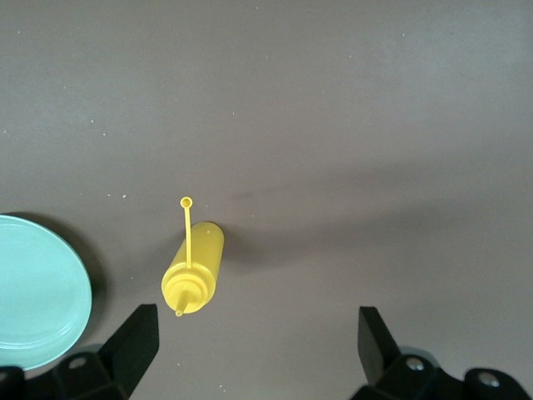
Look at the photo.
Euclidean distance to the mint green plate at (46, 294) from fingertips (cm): 39
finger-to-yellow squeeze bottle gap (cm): 15
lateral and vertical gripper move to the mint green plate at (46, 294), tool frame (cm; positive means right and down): -28, 10
